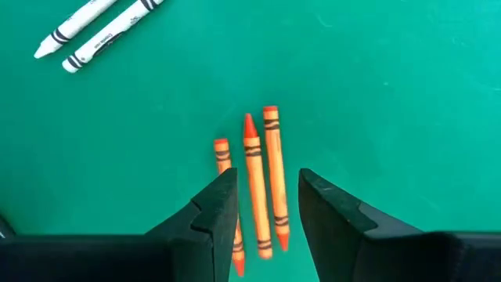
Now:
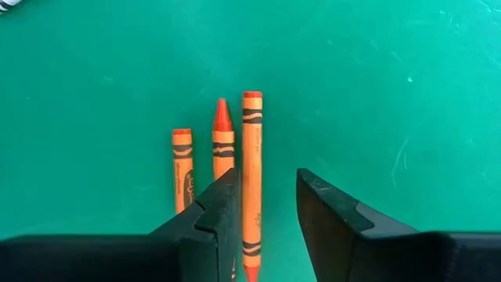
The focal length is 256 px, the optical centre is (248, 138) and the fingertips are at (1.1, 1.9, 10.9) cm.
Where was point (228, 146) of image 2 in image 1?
[256, 148]
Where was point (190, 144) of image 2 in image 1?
[228, 149]
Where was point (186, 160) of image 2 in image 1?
[226, 161]
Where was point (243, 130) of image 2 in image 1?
[265, 135]
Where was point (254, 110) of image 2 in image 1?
[273, 119]
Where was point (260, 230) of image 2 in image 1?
[286, 207]
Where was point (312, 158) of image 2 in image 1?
[324, 153]
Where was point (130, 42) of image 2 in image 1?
[173, 77]
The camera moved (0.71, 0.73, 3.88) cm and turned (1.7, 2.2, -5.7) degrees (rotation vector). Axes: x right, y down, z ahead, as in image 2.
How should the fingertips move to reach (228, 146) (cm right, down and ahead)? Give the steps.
Match in image 1: (256, 148)
Lens distortion: small
With the camera's turn undone = (256, 148) rotated by (-1.7, -2.2, 5.7) degrees = (245, 156)
Shift in x = 245 - 228 = 17 px
Pixels from centre = 245 - 248 = -3 px
Depth = (focal length * move right - pixels from centre * move ahead) / shift = (256 * 0.71 - (-3) * 3.88) / 17 = (181.76 - (-11.64)) / 17 = 193.4 / 17 = 11.4 cm
Right of the camera = (x - centre x) * depth / focal length = (228 - 248) * 11.4 / 256 = -0.9 cm
Down from the camera = (y - centre y) * depth / focal length = (146 - 138) * 11.4 / 256 = 0.4 cm
From the fingertips = (right, down, depth) - fingertips = (-0.9, 0.4, 11.4) - (1.1, 1.9, 10.9) = (-2.0, -1.5, 0.5) cm
Would the fingertips close on that exact spot? maybe
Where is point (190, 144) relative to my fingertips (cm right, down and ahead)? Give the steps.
Match in image 1: (228, 149)
Lens distortion: small
With the camera's turn undone = (228, 149) rotated by (-1.7, -2.2, 5.7) degrees = (217, 154)
Shift in x = 217 - 190 = 27 px
Pixels from centre = 217 - 248 = -31 px
Depth = (focal length * move right - pixels from centre * move ahead) / shift = (256 * 0.71 - (-31) * 3.88) / 27 = (181.76 - (-120.28)) / 27 = 302.04 / 27 = 11.2 cm
Right of the camera = (x - centre x) * depth / focal length = (190 - 248) * 11.2 / 256 = -2.5 cm
Down from the camera = (y - centre y) * depth / focal length = (144 - 138) * 11.2 / 256 = 0.3 cm
From the fingertips = (right, down, depth) - fingertips = (-2.5, 0.3, 11.2) - (1.1, 1.9, 10.9) = (-3.6, -1.6, 0.3) cm
Would the fingertips close on that exact spot? maybe
